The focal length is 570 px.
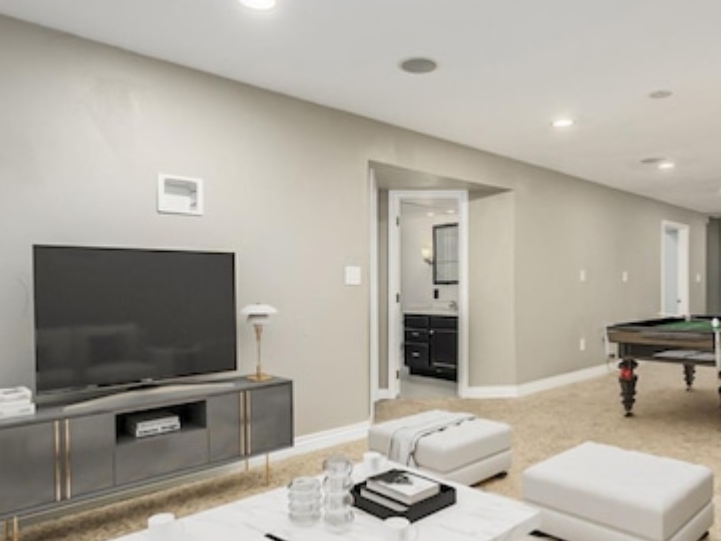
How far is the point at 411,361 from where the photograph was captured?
7194 millimetres

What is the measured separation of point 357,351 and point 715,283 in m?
8.94

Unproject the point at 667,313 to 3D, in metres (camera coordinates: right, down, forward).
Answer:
(5.08, 0.71, 8.79)

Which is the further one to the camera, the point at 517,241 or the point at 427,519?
the point at 517,241

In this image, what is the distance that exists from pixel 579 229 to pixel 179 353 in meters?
5.11

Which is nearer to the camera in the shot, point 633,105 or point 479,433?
point 479,433

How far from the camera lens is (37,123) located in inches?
124

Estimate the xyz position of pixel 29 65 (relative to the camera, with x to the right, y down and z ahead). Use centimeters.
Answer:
(-165, -103, 313)

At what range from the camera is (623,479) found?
2.29m

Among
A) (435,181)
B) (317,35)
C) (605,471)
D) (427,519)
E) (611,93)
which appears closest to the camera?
(427,519)

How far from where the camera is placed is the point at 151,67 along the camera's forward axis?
3.52m

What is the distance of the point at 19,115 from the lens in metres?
3.09

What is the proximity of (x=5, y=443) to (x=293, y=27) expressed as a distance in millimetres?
2389

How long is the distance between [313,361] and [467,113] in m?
2.22

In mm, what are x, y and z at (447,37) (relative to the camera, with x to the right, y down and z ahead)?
(489, -1257, 3088)

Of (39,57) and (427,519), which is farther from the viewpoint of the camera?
(39,57)

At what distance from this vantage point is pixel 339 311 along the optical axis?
14.2 ft

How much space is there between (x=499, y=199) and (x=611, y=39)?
292 centimetres

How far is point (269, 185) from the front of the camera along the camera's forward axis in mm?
3977

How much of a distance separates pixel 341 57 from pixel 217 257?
1393 millimetres

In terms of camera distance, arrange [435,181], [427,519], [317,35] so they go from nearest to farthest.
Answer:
[427,519], [317,35], [435,181]

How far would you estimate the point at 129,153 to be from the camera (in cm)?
343

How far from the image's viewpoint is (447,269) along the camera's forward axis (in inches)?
295
